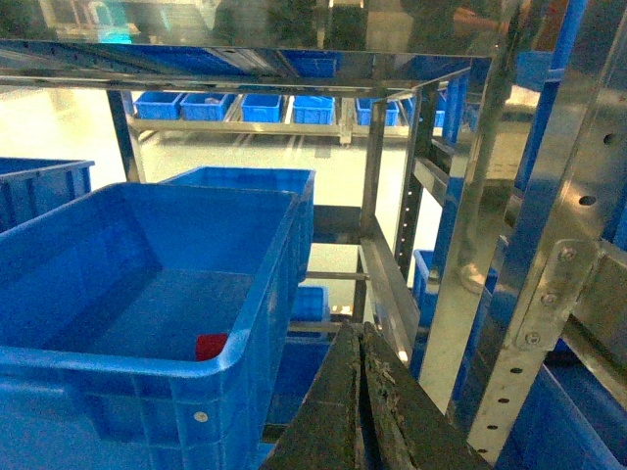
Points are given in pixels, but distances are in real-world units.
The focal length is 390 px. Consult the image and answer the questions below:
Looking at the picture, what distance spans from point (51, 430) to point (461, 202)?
0.35 meters

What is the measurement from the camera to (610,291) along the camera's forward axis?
0.34 metres

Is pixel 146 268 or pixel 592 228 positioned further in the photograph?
pixel 146 268

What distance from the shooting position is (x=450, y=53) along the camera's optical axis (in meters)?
0.23

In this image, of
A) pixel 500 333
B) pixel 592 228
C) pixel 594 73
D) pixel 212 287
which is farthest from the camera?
pixel 212 287

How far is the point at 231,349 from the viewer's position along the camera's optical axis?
283mm

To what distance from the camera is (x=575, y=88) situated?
0.29 m

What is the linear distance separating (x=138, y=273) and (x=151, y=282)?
39mm

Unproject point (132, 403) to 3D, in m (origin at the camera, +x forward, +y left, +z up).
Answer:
(0.278, 0.132, -0.113)

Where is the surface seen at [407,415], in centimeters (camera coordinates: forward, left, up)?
(7.3, -1.6, -3.2)

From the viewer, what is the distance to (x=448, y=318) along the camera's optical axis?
1.144 ft

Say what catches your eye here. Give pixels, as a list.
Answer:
- red block (210,346)

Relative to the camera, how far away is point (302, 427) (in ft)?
0.23

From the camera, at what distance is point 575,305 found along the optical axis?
37.5cm

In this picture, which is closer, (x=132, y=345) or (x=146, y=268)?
(x=132, y=345)

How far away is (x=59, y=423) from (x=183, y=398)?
0.336 ft

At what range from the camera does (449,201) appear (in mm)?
314

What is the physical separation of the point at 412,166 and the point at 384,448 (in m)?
0.97
